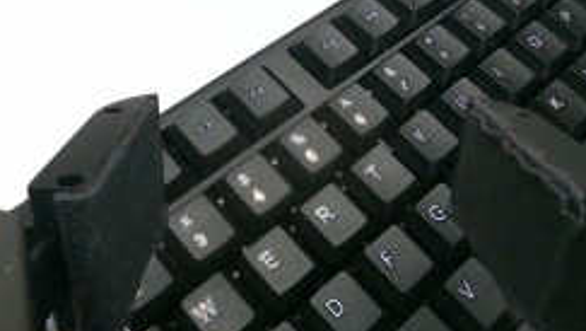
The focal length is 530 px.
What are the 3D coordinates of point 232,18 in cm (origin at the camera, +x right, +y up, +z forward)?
(-2.2, 5.4, 19.2)

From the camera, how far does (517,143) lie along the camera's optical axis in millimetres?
76

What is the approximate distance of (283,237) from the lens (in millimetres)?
130

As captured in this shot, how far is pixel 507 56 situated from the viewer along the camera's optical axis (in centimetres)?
16.6

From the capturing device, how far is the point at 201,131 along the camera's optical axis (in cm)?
14.2

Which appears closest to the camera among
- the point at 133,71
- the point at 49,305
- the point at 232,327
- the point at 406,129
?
the point at 49,305

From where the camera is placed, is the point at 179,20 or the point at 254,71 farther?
the point at 179,20

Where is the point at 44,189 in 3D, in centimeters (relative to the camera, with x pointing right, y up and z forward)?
(-3.5, -0.3, 7.3)

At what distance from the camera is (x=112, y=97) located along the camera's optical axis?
16.9 cm

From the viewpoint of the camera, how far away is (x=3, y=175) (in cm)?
15.2

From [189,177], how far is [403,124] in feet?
0.203

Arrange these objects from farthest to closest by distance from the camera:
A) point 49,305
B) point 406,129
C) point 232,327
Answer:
point 406,129, point 232,327, point 49,305

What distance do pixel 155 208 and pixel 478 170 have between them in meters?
0.059

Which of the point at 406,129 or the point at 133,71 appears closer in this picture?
the point at 406,129

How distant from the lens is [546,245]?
0.234 feet

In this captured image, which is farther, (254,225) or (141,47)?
(141,47)

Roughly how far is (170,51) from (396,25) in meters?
0.077

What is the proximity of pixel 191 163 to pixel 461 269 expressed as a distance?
0.246 ft

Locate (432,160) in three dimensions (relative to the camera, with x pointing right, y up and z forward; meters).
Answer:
(0.038, 0.001, 0.145)

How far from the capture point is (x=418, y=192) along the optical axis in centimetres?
14.4

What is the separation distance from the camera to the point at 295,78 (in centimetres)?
15.8

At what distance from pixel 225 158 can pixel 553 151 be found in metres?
0.087
